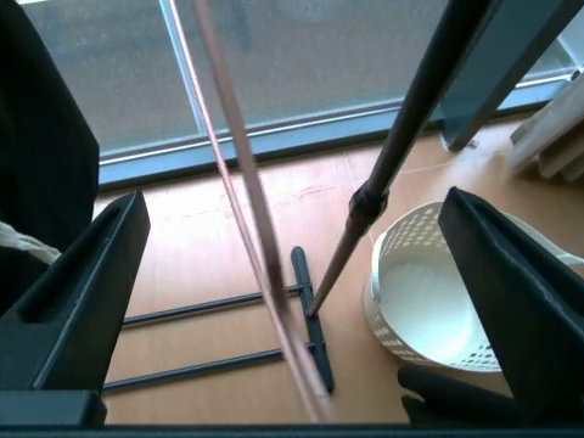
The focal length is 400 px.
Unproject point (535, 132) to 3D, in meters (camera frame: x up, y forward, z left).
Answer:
(0.245, 1.144, -0.683)

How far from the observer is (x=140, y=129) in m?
1.19

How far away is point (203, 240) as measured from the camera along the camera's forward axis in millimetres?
1199

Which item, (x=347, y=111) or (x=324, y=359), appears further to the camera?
(x=347, y=111)

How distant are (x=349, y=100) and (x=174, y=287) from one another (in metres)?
0.80

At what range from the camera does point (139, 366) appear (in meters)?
1.06

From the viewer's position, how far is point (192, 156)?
125.9cm

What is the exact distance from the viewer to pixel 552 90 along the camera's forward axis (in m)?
1.31

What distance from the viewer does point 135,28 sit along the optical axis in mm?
870

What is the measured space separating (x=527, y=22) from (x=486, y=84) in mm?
210

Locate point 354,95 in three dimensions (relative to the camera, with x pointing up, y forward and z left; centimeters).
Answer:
(38.8, 125.5, -19.5)

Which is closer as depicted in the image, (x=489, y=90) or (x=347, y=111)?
(x=489, y=90)

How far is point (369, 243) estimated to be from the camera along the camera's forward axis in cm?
119.6

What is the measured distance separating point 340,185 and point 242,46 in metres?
0.52

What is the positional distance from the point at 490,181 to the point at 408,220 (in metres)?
0.52

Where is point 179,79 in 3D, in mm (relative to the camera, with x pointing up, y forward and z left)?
(377, 1052, 305)

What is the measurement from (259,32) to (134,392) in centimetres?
98.5

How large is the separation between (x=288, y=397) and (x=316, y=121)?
32.77 inches

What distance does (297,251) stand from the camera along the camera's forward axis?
1155mm

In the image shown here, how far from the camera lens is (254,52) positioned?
3.312ft
